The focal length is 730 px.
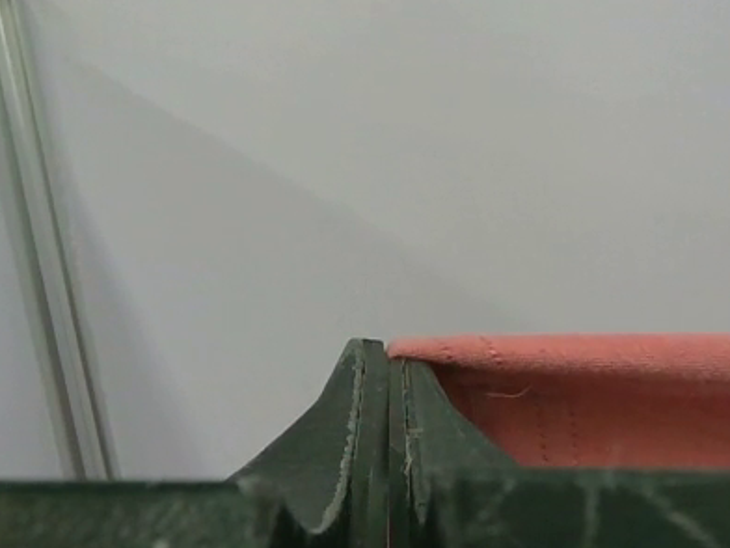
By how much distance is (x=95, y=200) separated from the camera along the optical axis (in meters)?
0.566

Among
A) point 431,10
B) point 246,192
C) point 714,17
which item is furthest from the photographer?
point 246,192

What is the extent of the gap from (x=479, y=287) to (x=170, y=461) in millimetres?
278

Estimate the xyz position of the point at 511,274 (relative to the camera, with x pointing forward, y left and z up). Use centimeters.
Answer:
(49.3, -10.0, -0.1)

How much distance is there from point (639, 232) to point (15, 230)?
446 mm

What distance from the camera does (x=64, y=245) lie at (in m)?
0.570

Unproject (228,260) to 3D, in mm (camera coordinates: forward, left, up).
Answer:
(544, 100, 10)

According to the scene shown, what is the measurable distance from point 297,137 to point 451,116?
0.110 m

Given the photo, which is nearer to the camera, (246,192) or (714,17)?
(714,17)

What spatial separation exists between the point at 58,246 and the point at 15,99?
11.2 centimetres

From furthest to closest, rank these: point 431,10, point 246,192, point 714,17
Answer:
point 246,192, point 431,10, point 714,17

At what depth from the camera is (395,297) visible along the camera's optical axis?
51.5cm

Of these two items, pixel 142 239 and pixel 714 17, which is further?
pixel 142 239

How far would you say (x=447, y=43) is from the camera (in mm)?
487

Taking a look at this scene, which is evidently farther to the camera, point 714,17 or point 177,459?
point 177,459

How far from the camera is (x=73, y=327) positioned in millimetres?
563

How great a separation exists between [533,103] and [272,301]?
23.0 centimetres

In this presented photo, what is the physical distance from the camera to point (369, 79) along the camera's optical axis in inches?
19.81

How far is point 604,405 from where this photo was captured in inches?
6.09

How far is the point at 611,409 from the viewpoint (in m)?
0.155

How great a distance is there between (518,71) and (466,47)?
0.039 m

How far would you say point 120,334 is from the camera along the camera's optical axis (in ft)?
1.885

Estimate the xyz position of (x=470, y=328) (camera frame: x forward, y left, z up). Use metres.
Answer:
(0.504, -0.073, -0.038)
